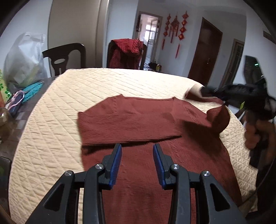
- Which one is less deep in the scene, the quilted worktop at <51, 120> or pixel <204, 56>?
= quilted worktop at <51, 120>
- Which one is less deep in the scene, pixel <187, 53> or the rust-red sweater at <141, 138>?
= rust-red sweater at <141, 138>
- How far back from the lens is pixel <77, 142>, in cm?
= 18.7
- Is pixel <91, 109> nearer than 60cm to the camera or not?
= yes
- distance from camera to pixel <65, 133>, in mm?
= 195
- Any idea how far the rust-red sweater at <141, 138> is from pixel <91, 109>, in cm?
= 14.8
